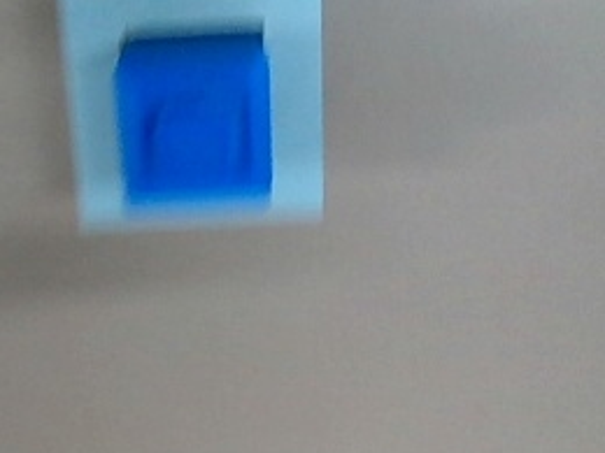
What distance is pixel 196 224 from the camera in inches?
16.12

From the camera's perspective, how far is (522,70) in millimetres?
403

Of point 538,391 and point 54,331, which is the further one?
point 538,391

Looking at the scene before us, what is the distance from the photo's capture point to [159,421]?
0.439 m

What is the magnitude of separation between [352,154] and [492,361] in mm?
125

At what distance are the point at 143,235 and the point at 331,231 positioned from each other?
0.283ft

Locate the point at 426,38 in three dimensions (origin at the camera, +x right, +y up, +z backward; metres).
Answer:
(0.051, 0.080, -0.394)

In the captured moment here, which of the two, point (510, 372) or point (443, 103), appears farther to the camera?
point (510, 372)

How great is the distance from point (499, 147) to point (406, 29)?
68 mm

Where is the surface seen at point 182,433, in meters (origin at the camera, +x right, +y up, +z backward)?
(-0.060, -0.104, -0.442)

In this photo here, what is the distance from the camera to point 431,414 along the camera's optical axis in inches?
17.77

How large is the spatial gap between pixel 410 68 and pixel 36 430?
250 millimetres

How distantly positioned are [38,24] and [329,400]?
0.735 ft

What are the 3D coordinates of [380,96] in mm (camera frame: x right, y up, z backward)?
(32, 56, -400)

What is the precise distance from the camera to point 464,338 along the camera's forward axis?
1.443ft

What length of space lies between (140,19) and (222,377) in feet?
0.641

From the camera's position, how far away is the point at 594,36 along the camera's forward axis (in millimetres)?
401

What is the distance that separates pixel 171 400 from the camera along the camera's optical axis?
1.430 ft

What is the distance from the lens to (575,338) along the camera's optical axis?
44.5 cm

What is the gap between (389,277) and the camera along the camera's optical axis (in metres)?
0.426

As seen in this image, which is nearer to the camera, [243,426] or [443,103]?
[443,103]
